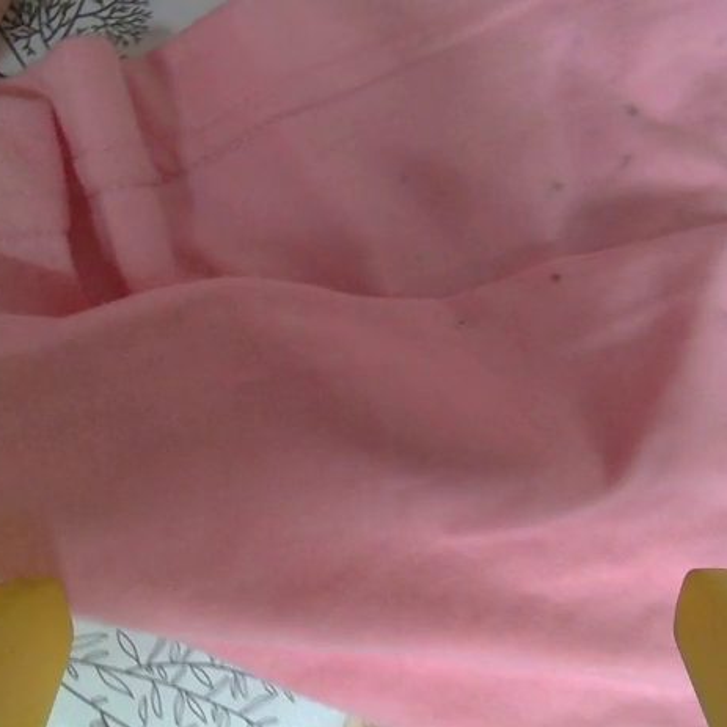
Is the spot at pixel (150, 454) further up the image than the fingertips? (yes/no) yes
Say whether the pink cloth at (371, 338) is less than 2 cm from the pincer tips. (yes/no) no
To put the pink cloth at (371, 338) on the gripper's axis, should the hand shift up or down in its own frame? up
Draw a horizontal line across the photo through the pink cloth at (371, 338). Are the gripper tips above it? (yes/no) no
